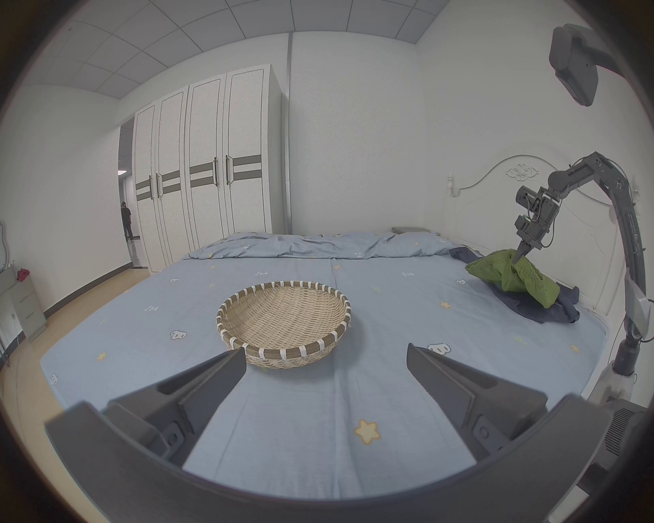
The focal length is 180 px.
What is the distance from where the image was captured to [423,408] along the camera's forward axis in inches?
7.85

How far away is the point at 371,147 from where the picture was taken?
165.5 cm

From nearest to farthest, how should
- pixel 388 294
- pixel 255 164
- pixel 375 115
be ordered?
pixel 388 294 < pixel 255 164 < pixel 375 115

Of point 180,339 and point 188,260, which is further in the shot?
point 188,260

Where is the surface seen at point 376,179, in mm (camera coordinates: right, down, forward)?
(537, -890, 1771)

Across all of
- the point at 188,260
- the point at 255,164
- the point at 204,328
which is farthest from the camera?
the point at 255,164

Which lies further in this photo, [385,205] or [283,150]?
[385,205]

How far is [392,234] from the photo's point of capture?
3.707 feet

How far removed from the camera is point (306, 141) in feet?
5.30

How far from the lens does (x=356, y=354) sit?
321 millimetres

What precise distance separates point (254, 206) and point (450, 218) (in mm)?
1657

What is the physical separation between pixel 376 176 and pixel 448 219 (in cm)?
86.5

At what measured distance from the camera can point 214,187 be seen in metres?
1.25

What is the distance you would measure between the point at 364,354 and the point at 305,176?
1805 millimetres

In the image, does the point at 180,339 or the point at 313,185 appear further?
the point at 313,185

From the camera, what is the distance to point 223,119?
1.06 m

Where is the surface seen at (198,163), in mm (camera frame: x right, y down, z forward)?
(-1092, -835, 1171)

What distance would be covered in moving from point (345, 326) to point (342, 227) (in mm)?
1717

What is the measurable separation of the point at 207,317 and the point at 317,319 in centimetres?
30.5

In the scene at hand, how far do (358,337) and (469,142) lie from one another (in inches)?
63.01

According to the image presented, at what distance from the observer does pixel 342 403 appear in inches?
8.78

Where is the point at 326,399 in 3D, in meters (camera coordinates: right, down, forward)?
(0.000, 0.213, 0.231)

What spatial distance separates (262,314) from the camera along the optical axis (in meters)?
0.43
